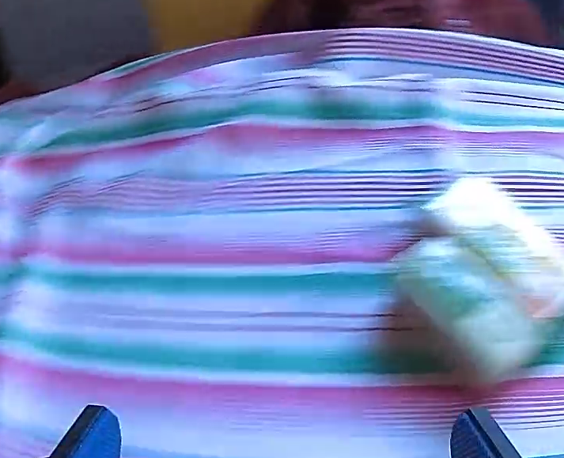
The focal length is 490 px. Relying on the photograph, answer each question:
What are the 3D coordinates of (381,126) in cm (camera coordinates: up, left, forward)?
(7.1, -6.7, 32.1)

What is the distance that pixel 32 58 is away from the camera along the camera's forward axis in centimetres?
89.9

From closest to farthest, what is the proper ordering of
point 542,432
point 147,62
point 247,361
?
1. point 542,432
2. point 247,361
3. point 147,62

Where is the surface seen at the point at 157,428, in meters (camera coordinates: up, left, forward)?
(-0.092, 0.059, 0.209)

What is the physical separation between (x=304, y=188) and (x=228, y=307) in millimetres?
91

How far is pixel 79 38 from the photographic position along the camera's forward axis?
2.833 ft

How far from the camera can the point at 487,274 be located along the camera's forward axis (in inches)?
8.21

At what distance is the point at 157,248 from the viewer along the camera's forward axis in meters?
0.281

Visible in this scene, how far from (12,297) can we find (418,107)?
0.960 feet

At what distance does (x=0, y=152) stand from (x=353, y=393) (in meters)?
0.358

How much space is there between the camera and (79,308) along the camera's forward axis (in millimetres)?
259

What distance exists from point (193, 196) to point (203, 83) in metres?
0.105

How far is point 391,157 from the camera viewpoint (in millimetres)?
303

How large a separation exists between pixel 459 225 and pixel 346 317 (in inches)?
2.93

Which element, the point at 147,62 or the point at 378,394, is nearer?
the point at 378,394

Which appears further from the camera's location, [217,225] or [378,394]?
[217,225]

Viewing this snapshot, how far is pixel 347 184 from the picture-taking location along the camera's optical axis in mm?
294

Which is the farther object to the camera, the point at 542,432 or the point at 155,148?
the point at 155,148

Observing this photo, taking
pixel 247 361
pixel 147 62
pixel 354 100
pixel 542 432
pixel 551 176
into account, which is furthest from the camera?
pixel 147 62

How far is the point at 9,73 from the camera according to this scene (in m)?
0.925

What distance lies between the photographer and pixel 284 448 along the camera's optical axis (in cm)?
19.7

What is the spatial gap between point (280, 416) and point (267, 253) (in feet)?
0.306

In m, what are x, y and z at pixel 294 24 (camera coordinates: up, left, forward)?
(0.230, -0.014, 0.512)
